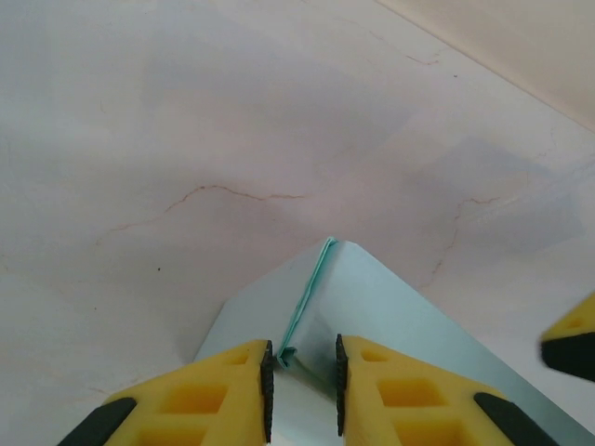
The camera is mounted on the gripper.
Operator: Measure the sideways offset of the thin brownish crack at column 125, row 227 from the jaws.
Robot: Probably 8.9 centimeters to the left.
Operator: How far forward along the gripper's axis does the thin brownish crack at column 125, row 227 sit relative to the gripper's fingertips?
Robot: The thin brownish crack at column 125, row 227: 9.3 centimeters.
